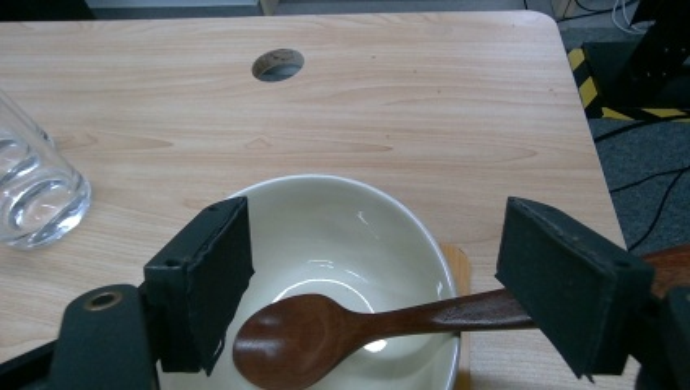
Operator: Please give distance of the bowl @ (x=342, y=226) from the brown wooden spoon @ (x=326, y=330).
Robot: Roughly 5.1 cm in a straight line.
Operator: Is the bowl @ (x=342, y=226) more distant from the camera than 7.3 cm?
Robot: yes
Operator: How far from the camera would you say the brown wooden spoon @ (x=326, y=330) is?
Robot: 14.0 cm from the camera.
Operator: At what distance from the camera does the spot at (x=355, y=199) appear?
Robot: About 16.1 cm.
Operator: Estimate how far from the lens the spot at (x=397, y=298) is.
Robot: 16.7 cm from the camera.
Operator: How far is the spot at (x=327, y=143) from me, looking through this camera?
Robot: 26.7 cm, roughly.
